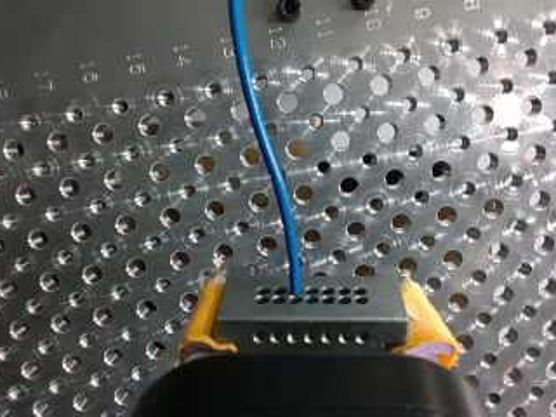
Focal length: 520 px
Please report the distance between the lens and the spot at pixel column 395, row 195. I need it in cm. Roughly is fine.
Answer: Roughly 23 cm.
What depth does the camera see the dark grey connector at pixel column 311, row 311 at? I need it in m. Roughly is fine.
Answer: Roughly 0.11 m.
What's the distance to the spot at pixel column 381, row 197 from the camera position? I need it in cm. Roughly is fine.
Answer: Roughly 23 cm.
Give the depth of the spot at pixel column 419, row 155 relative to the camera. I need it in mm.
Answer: Roughly 223 mm.
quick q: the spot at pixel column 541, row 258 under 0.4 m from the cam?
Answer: Yes.
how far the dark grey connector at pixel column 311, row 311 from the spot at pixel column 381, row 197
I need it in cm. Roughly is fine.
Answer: Roughly 12 cm.
